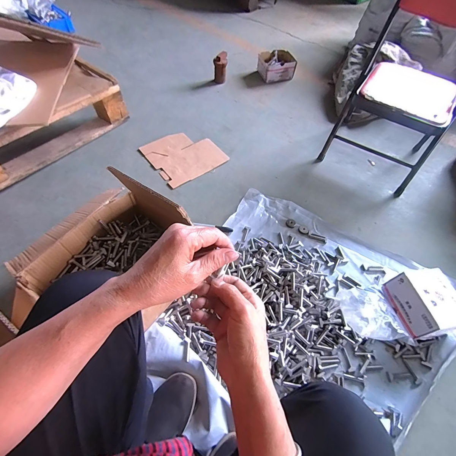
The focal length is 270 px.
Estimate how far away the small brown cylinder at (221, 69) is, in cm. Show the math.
Edges: (221, 51), (221, 84)
True size ~ 15.9 cm
Size in pixels = 84 - 51 = 33 px
Depth = focal length * true size / size in pixels = 270 * 15.9 / 33 = 130.1 cm
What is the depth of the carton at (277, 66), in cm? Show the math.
Edges: (257, 66), (296, 66)
True size ~ 20.3 cm
Size in pixels = 296 - 257 = 39 px
Depth = focal length * true size / size in pixels = 270 * 20.3 / 39 = 140.5 cm
